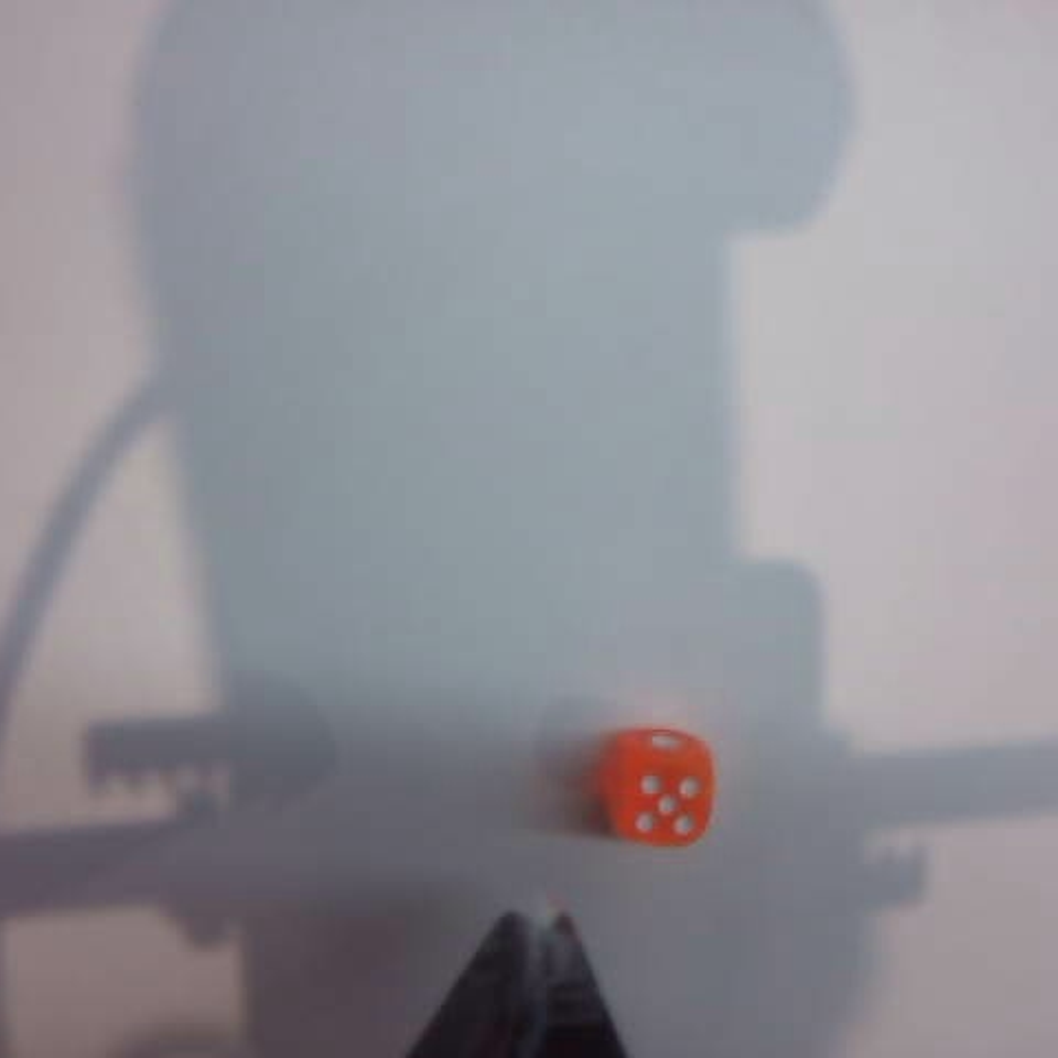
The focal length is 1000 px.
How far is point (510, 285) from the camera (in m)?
0.126
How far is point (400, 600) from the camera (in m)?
0.130
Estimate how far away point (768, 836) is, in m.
0.143
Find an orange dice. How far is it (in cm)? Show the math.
Position in the image: (657, 770)
Edges: (656, 728), (656, 845)
Size in the image = 845 - 728 = 117 px
True size: about 1.5 cm
Distance = focal length * true size / size in the image = 1000 * 1.5 / 117 = 12.8 cm
